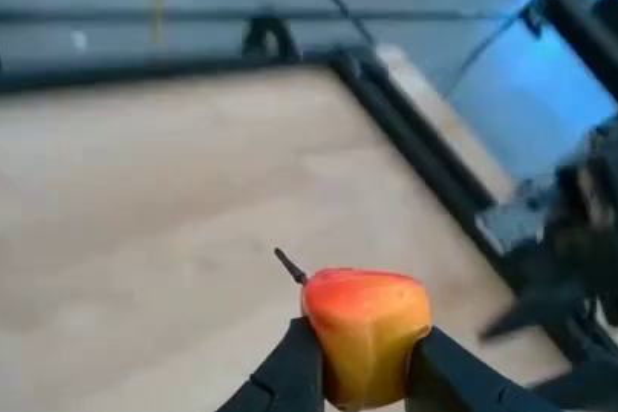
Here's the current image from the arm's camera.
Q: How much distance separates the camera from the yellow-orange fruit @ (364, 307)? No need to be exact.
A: 0.09 m
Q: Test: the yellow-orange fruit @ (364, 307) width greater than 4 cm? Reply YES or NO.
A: NO
